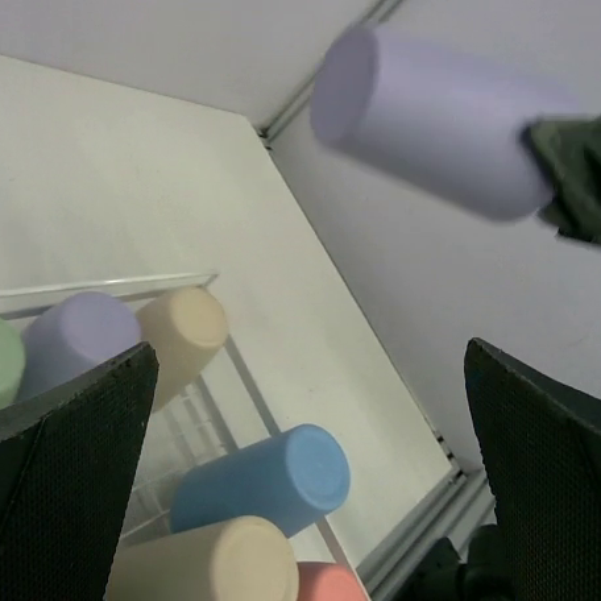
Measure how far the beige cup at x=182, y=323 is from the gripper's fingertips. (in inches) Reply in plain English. approx 9.3in
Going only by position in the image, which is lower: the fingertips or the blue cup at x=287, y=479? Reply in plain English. In the image, the blue cup at x=287, y=479 appears lower than the fingertips.
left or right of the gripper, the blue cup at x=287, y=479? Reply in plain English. From what I can see, left.
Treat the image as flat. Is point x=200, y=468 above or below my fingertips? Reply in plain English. In the image, point x=200, y=468 is below the fingertips.
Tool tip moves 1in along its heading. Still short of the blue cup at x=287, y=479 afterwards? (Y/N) Y
